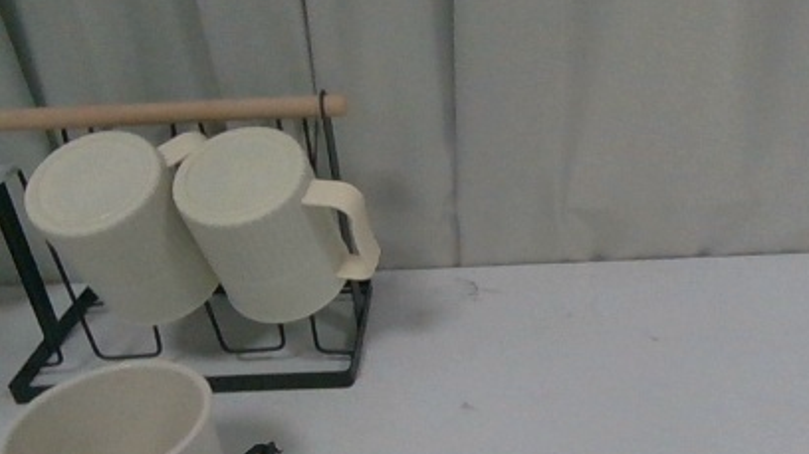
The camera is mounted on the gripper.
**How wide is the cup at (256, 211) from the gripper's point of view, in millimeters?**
81 millimeters

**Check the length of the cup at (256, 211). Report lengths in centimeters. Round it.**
I'd guess 12 centimeters.

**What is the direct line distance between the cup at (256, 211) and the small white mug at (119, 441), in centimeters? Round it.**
My estimate is 14 centimeters.

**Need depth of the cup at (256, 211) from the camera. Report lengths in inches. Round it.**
Approximately 16 inches.

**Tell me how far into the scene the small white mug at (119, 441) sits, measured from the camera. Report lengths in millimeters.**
The small white mug at (119, 441) sits about 401 millimeters away.

